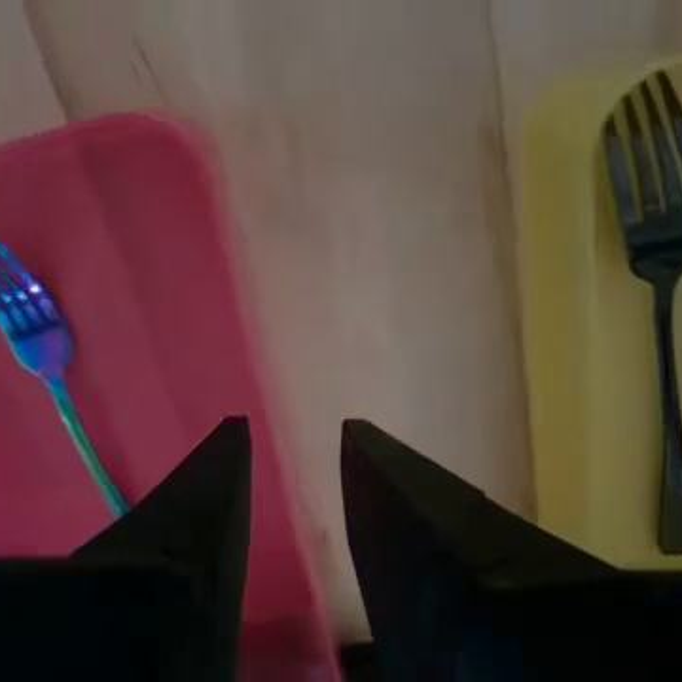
With respect to the dark fork at (664,215), the blue-handled fork at (12,294) is positioned to the left in the frame.
The vertical direction in the image that takes the gripper away from the dark fork at (664,215) is down.
